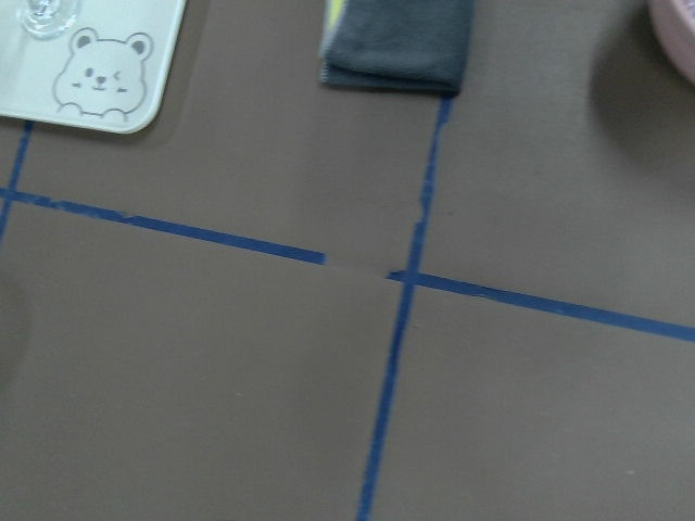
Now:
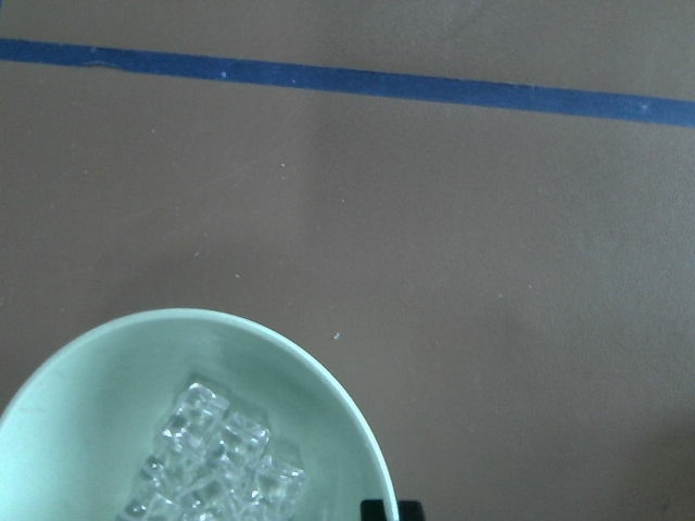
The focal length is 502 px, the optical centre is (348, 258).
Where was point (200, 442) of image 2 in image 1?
out of view
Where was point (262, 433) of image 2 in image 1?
out of view
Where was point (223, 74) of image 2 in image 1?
[558, 311]
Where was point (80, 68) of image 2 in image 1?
[471, 298]
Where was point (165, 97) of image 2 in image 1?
[523, 320]
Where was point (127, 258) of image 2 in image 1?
[496, 411]
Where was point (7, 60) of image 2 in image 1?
[425, 287]
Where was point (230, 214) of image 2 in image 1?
[561, 393]
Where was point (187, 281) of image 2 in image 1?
[533, 429]
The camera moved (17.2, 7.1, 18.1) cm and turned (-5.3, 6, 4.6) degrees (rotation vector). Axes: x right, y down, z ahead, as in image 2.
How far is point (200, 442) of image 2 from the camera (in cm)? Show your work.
Same point in image 1: out of view, so can't triangulate
Estimated depth ≈ 19.1 cm
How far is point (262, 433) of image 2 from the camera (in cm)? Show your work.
Same point in image 1: out of view, so can't triangulate
Estimated depth ≈ 19.2 cm
